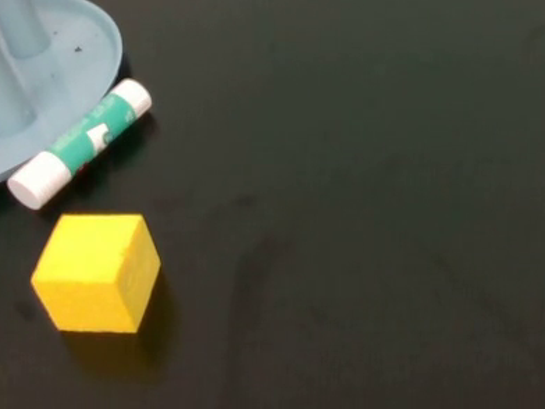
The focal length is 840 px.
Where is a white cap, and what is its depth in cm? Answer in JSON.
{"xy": [43, 175], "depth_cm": 34.3}
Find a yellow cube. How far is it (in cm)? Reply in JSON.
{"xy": [96, 270], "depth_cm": 28.8}
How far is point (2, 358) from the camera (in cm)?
29.3
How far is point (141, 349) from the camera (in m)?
0.292
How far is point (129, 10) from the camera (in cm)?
44.3
